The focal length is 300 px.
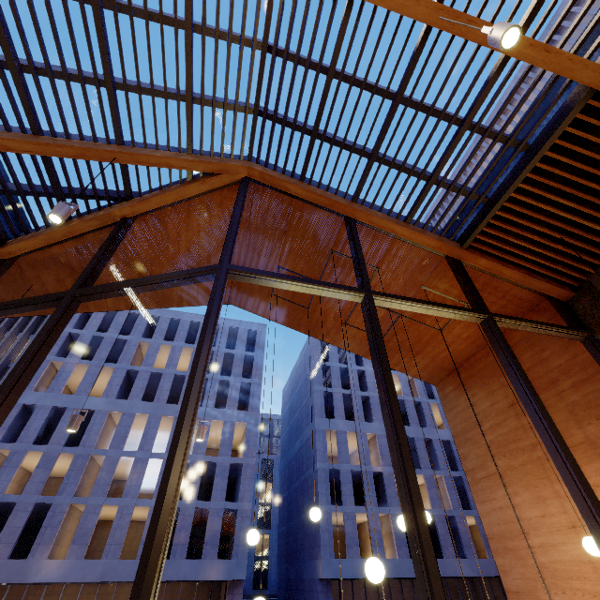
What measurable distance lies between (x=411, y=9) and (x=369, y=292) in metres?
3.43

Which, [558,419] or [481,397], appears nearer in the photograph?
[558,419]

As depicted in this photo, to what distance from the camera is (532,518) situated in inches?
213

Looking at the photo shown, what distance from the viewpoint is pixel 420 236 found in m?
5.41

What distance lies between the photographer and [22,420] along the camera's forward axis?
23141 millimetres

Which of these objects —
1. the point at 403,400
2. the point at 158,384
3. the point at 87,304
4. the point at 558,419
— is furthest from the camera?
the point at 403,400

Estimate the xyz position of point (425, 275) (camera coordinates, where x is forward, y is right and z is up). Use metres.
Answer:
(6.24, 2.60, 0.52)

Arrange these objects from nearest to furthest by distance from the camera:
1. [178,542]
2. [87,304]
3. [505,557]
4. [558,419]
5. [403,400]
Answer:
1. [558,419]
2. [505,557]
3. [87,304]
4. [178,542]
5. [403,400]

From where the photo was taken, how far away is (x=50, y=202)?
5.09 m

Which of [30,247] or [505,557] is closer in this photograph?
[30,247]

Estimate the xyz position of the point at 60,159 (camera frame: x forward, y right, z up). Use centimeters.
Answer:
(468, -373, 218)

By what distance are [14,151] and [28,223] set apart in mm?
2142

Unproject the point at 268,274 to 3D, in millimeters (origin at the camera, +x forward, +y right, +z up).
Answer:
(3947, -413, 339)

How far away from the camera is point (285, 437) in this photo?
127 ft

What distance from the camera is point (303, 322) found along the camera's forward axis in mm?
8266

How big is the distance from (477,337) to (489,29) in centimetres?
599

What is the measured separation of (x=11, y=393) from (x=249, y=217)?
4.73 meters

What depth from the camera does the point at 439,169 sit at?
189 inches

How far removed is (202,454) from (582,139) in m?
26.8

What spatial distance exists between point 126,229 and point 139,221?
591mm

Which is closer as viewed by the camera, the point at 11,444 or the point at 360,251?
the point at 360,251

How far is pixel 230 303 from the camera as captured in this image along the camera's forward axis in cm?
856

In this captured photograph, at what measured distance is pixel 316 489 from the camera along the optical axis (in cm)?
2444
